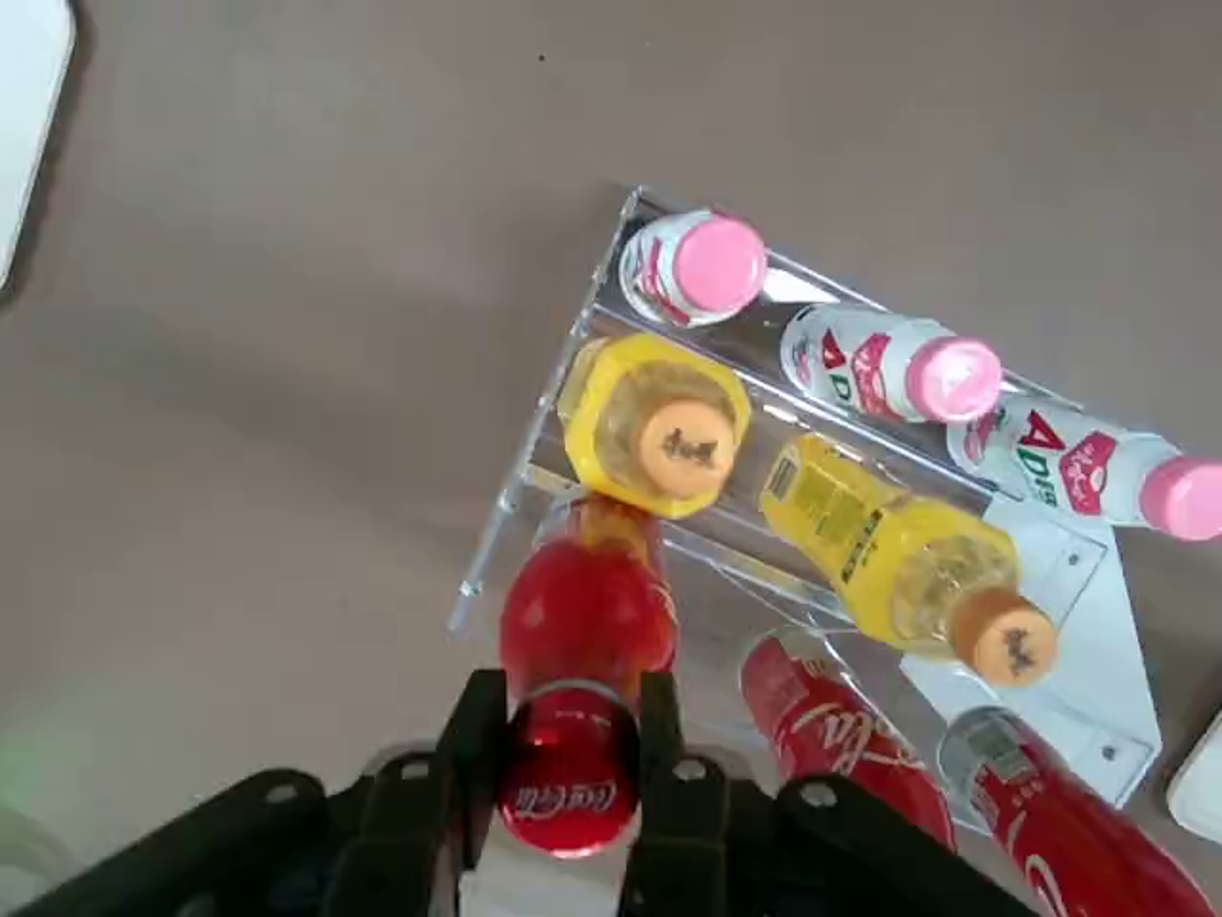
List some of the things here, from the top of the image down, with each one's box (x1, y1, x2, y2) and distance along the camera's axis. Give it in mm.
- clear acrylic display rack: [451, 187, 1161, 804], 353 mm
- white bottle pink cap: [674, 216, 768, 315], 314 mm
- yellow bottle: [558, 332, 750, 518], 225 mm
- white bottle pink cap: [905, 336, 1002, 422], 335 mm
- yellow bottle: [758, 434, 1056, 686], 274 mm

